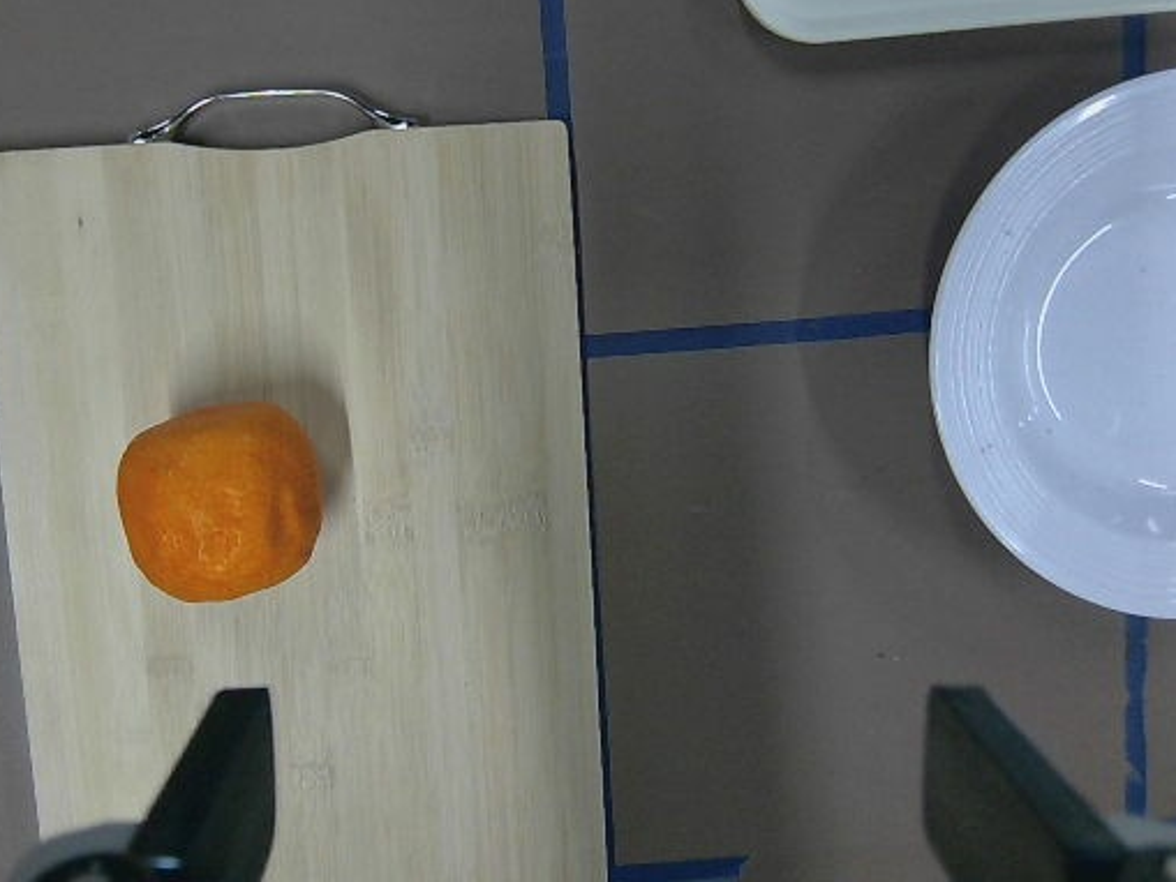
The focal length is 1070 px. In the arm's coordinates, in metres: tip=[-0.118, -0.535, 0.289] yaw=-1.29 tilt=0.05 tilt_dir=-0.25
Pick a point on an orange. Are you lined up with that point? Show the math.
Orange: at (222, 502)
Spot straight below the gripper: (523, 423)
Gap right in the image ≈ -0.111 m
Gap up in the image ≈ -0.016 m
Image right, in the arm's axes = (cos(yaw), sin(yaw)) = (cos(-1.29), sin(-1.29)) = (0.277, -0.961)
Image up, in the arm's axes = (-sin(yaw), cos(yaw)) = (0.961, 0.277)
Move = gap right × image right + gap up × image up = -0.111 × (0.277, -0.961) + (-0.016) × (0.961, 0.277) = (-0.046, 0.102) m
Target = tip + move = (-0.118, -0.535) + (-0.046, 0.102) = (-0.164, -0.433) m
Distance to move = √((-0.046)² + 0.102²) = 0.112 m
Lined up (within 0.02 m)? 0.112 ≥ 0.02, so no
